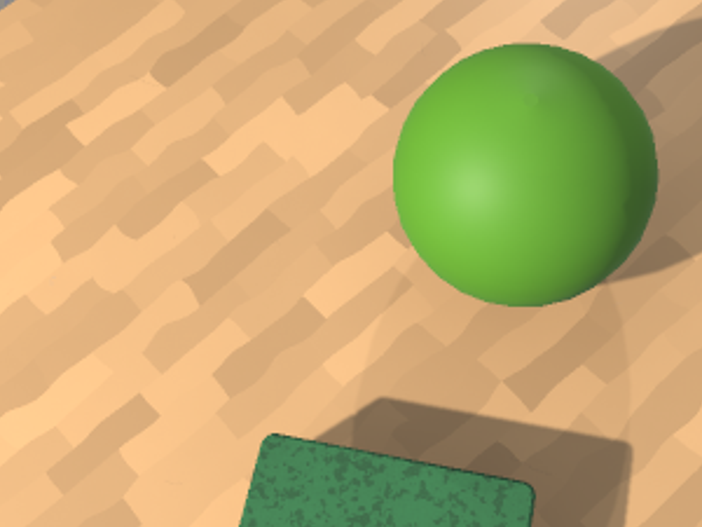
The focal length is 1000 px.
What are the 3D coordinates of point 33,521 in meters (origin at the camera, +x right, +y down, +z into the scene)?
(-0.093, 0.076, 0.294)

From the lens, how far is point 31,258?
13.11 inches

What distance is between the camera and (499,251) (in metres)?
0.26

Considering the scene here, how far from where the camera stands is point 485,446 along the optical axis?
11.41 inches

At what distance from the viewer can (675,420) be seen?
0.943ft

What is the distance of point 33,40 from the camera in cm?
37.4

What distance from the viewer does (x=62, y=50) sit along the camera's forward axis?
37.1 centimetres

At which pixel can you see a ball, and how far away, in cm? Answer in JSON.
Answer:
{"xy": [525, 174], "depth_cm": 24.8}

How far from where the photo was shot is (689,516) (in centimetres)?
27.5

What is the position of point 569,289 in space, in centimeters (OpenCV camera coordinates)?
(5.9, 0.7, 26.9)

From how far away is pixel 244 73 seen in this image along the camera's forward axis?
14.09 inches
